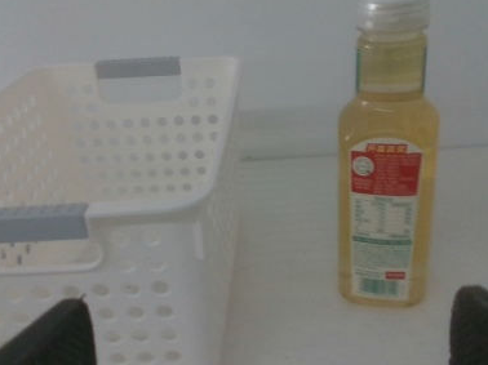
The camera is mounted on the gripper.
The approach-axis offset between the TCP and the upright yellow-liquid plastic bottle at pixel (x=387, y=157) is 22.4 centimetres.
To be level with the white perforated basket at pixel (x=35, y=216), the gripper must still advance 13.4 centimetres.
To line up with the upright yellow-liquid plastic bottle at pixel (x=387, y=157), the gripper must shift right.
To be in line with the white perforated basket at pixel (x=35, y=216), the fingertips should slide 9.9 centimetres to the left.
